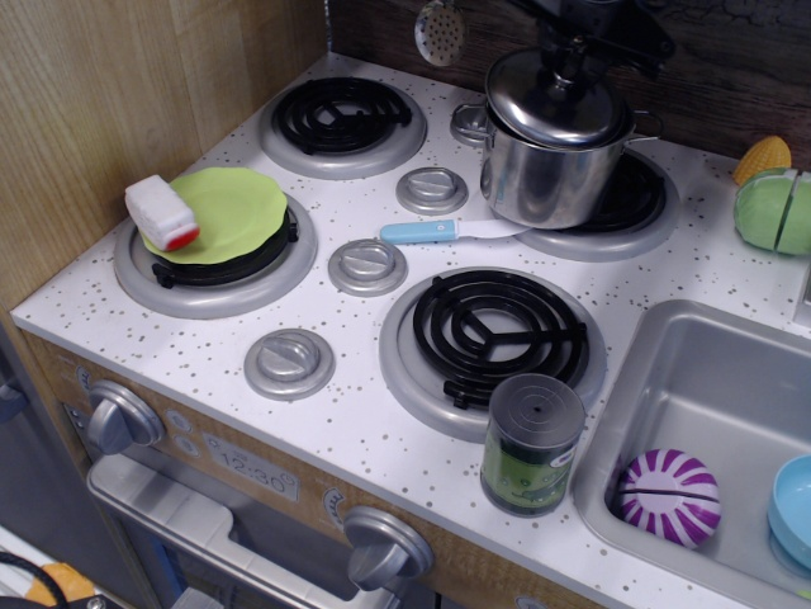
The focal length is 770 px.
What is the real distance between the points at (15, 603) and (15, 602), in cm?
0.0
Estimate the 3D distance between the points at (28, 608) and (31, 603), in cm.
0.2
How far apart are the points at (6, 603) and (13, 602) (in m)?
0.002
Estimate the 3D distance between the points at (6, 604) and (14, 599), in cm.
0.3
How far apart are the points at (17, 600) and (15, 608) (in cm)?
0.3
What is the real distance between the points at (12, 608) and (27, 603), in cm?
0.5
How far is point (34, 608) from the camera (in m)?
0.26
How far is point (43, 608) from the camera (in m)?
0.26
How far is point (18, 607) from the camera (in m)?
0.26
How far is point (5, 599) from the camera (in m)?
0.26
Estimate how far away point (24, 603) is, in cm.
26.3
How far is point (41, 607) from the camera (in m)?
0.26
